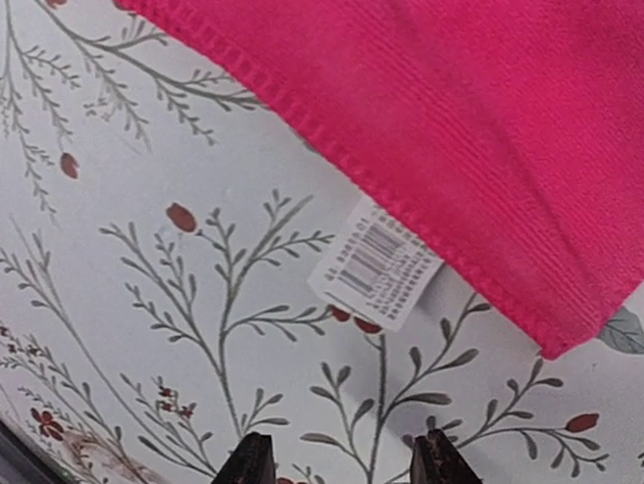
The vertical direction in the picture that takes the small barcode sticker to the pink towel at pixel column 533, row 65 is up.
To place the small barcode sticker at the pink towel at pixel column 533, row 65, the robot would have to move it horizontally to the right in the image.
